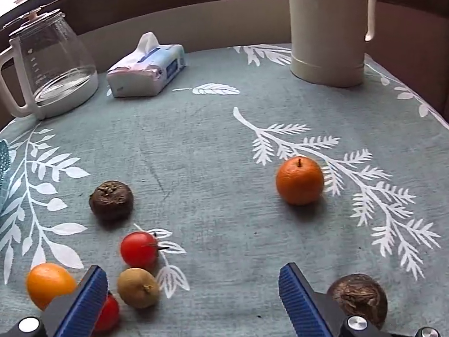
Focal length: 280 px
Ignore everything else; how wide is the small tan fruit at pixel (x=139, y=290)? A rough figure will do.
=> Approximately 1 in.
